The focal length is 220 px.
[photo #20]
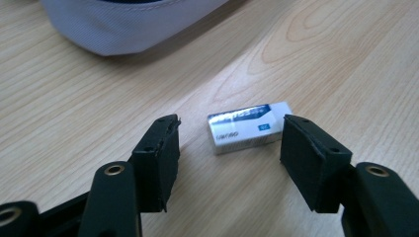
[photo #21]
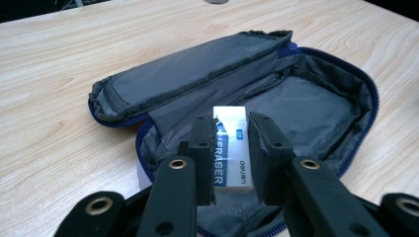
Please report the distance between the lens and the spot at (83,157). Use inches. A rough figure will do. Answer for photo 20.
4 inches.
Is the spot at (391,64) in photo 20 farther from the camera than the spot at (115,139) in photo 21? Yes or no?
No.
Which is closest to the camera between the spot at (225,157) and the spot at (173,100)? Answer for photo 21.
The spot at (225,157).
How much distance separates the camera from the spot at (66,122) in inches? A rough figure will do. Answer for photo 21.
8 inches.
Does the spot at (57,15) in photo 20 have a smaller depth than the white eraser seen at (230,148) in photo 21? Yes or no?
No.
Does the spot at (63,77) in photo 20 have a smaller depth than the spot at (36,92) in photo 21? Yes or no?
Yes.
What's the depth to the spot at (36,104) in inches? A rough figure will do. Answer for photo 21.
9 inches.
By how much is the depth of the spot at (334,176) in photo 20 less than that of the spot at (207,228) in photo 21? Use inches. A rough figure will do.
3 inches.
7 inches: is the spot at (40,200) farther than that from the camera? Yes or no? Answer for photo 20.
No.
